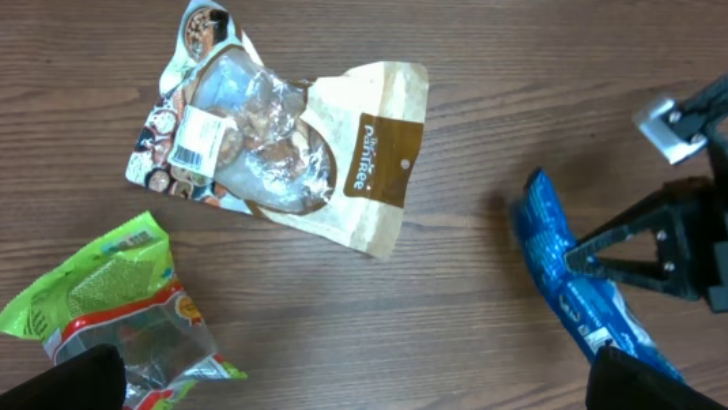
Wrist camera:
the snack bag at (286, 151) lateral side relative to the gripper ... left
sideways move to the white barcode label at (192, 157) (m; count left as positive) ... 0.123
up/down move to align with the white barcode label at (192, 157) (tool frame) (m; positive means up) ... -0.039
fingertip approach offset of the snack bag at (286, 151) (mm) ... 270
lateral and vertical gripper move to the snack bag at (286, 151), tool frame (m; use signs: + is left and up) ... 0.051, -0.039
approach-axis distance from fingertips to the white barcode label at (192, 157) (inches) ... 10.1
